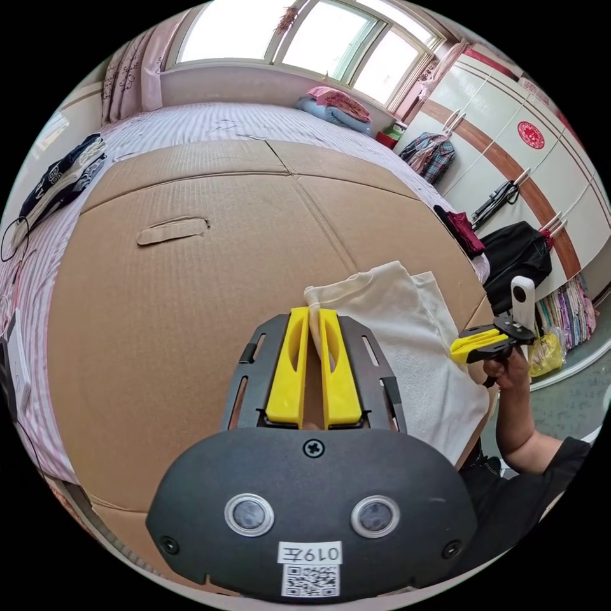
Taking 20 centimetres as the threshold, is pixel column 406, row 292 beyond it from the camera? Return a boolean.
true

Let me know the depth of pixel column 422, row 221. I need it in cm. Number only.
56.3

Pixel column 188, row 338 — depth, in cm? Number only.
17.4

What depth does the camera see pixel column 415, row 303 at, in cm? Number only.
27.3

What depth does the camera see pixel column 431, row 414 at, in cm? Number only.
21.3

